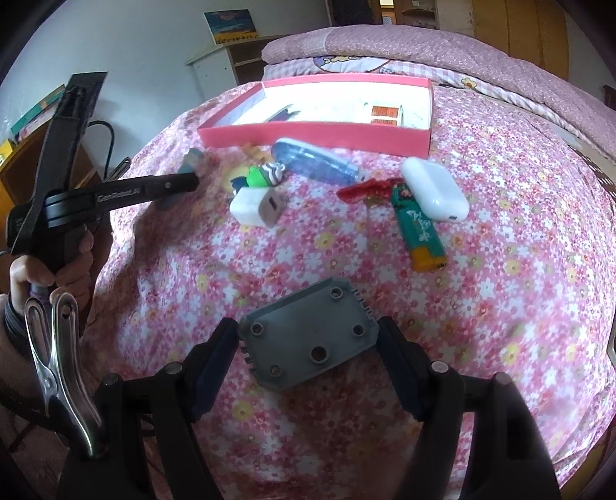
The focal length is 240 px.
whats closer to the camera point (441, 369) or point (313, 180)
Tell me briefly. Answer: Closer: point (441, 369)
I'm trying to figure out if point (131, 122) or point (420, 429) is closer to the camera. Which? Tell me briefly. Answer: I'd say point (420, 429).
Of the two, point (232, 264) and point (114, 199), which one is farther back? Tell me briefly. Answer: I'd go with point (232, 264).
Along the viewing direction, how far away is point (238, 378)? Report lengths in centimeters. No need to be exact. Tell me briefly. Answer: The depth is 12 cm.
